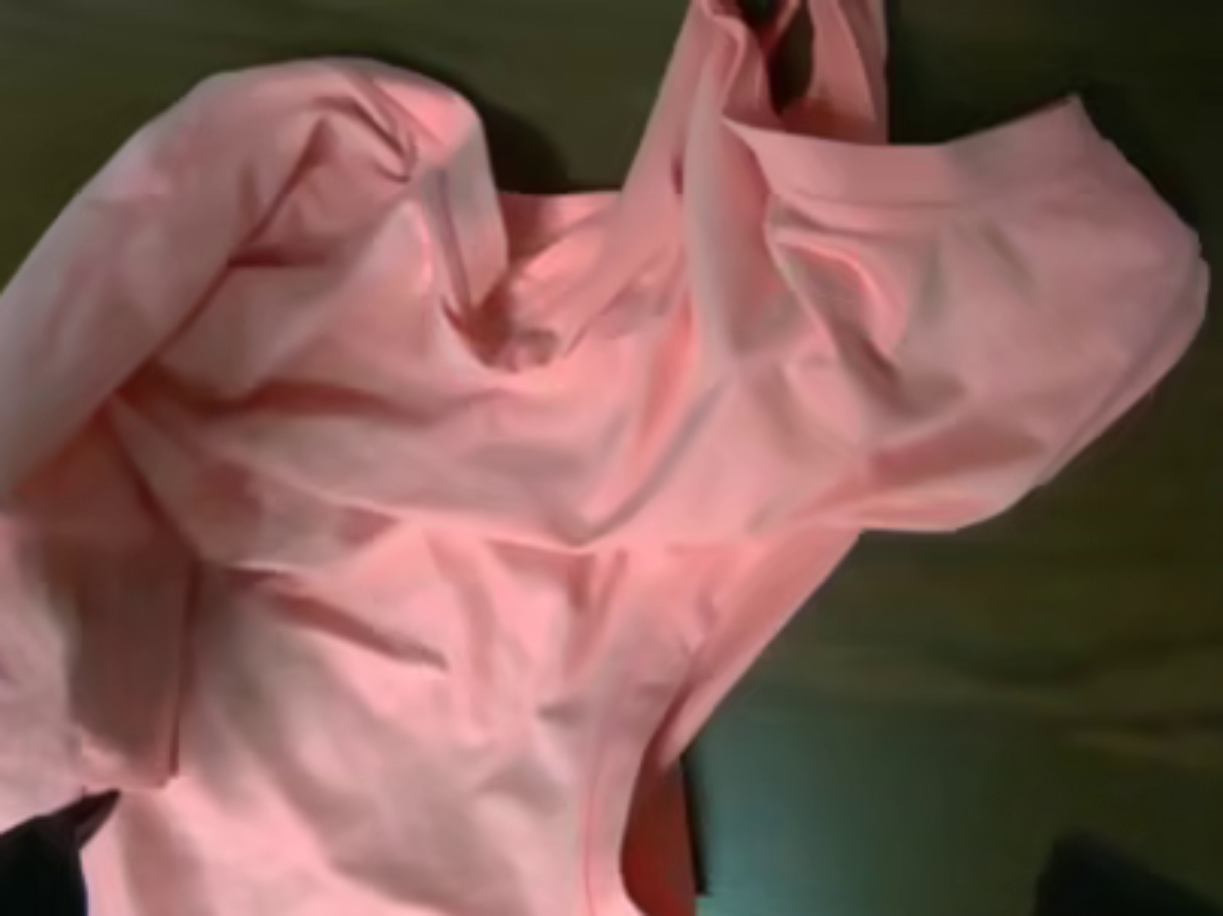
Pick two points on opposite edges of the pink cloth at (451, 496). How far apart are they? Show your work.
Real span ≈ 28.6 cm
Edge pixels: (92, 183), (704, 718)
Apparent span = √((704 - 92)² + (718 - 183)²) = 813 px
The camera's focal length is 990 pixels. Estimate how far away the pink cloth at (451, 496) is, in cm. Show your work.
Distance from the camera = focal length · real span / apparent span = 990 · 28.6 / 813 = 34.8 cm
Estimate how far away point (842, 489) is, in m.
0.281
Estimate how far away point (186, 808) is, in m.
0.376
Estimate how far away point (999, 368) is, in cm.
26.8
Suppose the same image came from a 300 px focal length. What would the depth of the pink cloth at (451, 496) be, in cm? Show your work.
Distance from the camera = focal length · real span / apparent span = 300 · 28.6 / 813 = 10.6 cm
